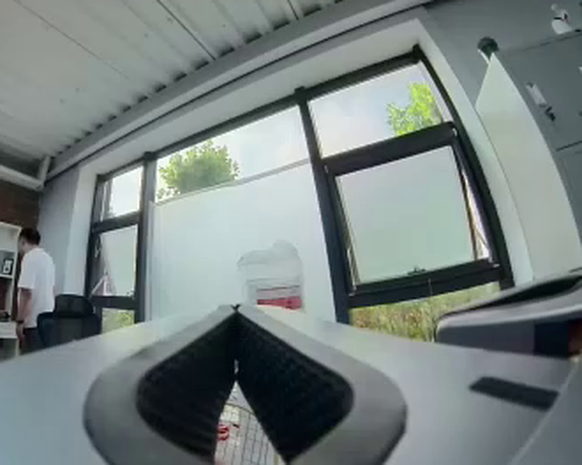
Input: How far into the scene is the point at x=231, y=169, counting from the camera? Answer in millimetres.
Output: 2043 millimetres
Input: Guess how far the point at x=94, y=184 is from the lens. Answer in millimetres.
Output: 2539 millimetres
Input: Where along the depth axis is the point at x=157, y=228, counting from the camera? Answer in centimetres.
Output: 222.7 centimetres
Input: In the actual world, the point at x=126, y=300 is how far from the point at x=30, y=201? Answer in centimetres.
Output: 209.4 centimetres
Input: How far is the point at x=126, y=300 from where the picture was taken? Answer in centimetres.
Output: 218.8 centimetres
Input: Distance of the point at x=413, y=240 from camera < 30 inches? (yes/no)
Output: no
